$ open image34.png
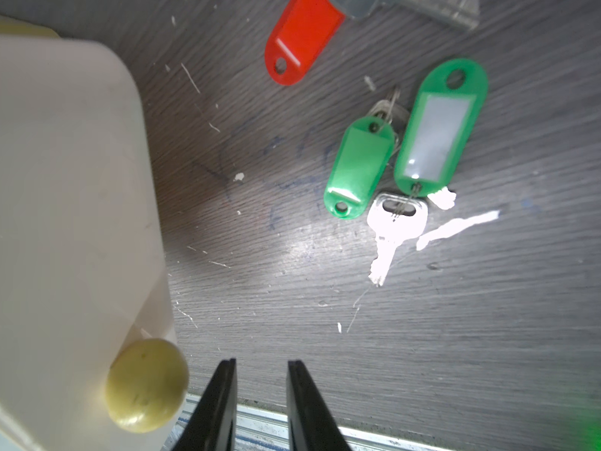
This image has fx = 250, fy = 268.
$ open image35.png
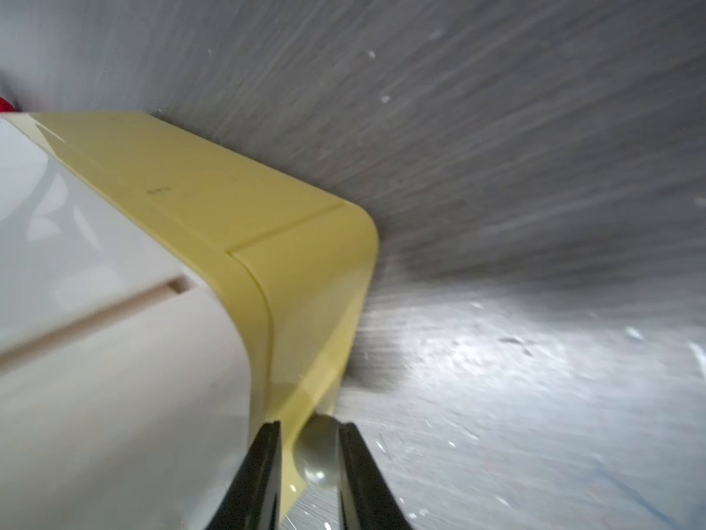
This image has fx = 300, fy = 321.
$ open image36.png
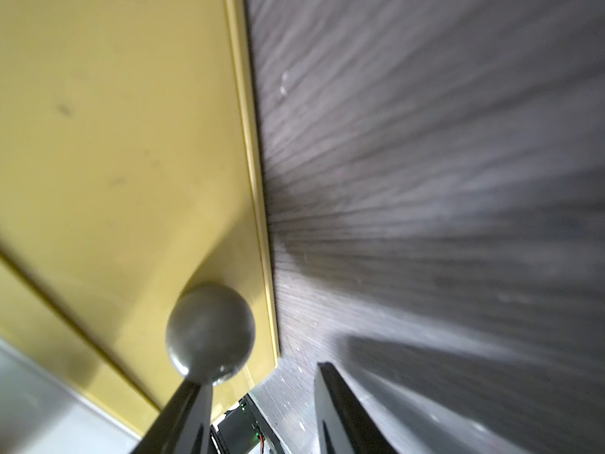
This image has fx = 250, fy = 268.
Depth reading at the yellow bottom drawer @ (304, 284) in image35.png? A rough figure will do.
Its depth is about 9 centimetres.

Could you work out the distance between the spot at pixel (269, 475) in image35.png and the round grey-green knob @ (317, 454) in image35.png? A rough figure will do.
That's roughly 5 centimetres.

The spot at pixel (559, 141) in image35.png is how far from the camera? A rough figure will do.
It's about 9 centimetres away.

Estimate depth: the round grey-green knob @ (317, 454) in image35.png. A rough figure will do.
Somewhere near 12 centimetres.

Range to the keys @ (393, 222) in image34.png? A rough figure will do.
Its depth is about 13 centimetres.

